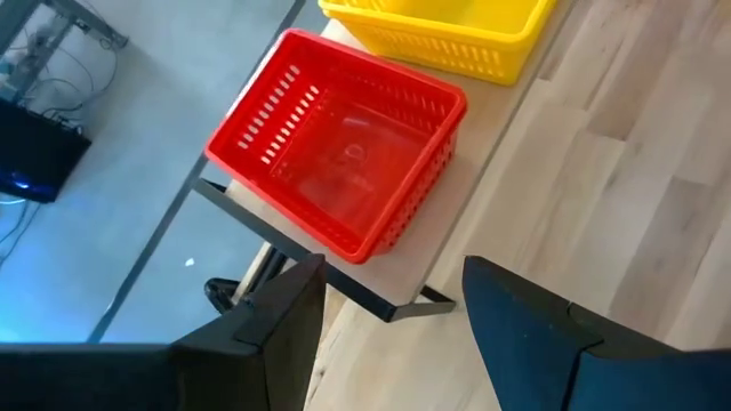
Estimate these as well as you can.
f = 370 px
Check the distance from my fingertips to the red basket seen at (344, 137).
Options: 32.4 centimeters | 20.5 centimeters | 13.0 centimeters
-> 20.5 centimeters
